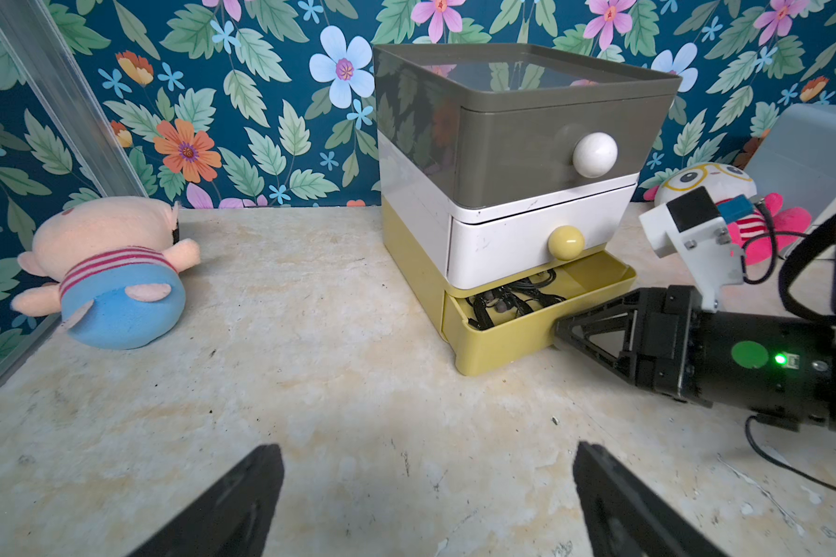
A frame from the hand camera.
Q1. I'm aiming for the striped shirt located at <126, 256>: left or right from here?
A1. Left

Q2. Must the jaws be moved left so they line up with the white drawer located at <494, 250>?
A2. Nope

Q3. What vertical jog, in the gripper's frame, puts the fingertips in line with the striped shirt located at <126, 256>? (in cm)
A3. Down: 2.1 centimeters

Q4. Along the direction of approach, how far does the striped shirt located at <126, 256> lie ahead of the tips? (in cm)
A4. About 20.2 centimeters

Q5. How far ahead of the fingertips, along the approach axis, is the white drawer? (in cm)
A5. About 17.5 centimeters

